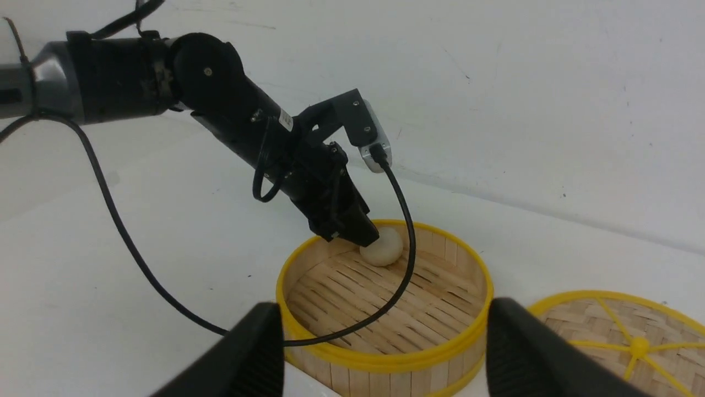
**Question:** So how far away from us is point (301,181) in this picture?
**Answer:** Point (301,181) sits about 17.6 in away.

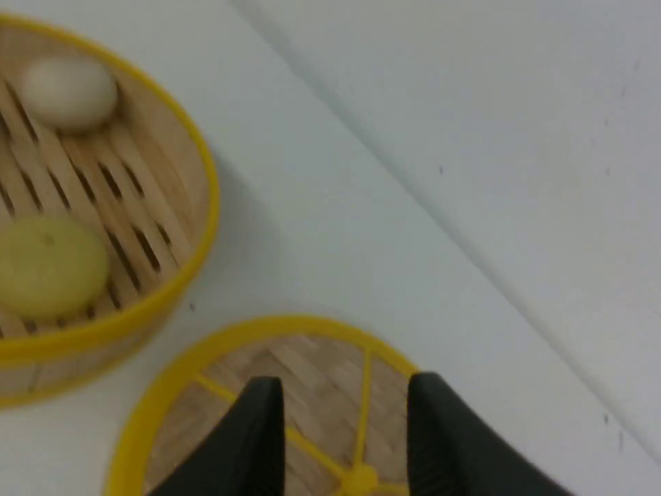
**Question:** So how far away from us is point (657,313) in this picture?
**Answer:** Point (657,313) sits about 18.1 in away.

